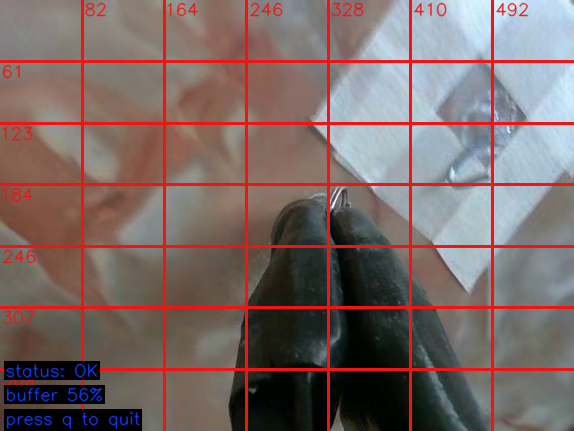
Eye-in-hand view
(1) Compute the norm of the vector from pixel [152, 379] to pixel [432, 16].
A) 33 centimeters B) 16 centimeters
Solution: B)
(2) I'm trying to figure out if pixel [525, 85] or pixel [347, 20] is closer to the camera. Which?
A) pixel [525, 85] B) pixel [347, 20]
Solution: B)
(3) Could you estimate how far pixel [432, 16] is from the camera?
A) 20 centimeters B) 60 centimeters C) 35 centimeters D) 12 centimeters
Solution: D)
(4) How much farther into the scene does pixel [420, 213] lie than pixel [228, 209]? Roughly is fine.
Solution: 2 centimeters
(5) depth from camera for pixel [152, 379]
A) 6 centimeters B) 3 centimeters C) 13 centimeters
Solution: C)
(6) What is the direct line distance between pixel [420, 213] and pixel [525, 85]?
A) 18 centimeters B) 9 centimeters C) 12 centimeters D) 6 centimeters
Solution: D)
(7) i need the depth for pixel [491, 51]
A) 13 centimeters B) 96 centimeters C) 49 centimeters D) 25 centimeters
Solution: A)
